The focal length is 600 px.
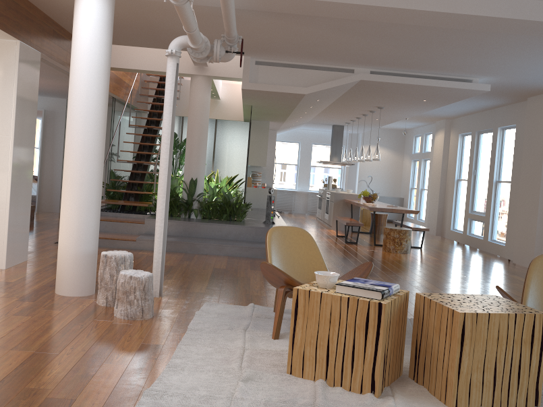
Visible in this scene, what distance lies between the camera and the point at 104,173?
1339 centimetres

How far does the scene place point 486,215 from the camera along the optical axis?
37.1ft

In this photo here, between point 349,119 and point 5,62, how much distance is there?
9015 mm

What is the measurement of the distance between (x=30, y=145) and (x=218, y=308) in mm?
2957

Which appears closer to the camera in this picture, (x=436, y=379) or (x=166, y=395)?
(x=166, y=395)

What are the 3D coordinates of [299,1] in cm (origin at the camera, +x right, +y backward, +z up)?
(24, -499, 170)

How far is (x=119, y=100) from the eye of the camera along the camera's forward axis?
35.7ft

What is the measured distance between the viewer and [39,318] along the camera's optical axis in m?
4.31

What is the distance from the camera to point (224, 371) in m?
3.45

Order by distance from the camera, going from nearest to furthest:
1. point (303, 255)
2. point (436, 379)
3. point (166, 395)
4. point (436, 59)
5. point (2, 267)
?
point (166, 395) → point (436, 379) → point (303, 255) → point (2, 267) → point (436, 59)

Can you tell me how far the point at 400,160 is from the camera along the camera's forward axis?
17.7 m

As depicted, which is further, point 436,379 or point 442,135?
point 442,135

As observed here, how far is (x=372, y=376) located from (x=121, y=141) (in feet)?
30.0

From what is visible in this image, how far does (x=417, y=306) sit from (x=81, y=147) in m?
3.03

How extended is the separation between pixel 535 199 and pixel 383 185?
8.54 m

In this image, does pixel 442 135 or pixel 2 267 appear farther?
pixel 442 135

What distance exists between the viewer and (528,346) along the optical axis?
324 centimetres

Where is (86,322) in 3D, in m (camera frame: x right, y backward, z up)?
(-1.32, -4.30, -0.85)

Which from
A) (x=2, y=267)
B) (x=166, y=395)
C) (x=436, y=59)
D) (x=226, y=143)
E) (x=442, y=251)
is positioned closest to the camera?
(x=166, y=395)

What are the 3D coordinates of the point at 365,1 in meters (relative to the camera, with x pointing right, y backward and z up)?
(0.79, -4.95, 1.68)

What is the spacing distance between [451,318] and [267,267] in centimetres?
146

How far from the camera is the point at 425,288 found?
678cm

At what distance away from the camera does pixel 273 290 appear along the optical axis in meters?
5.99
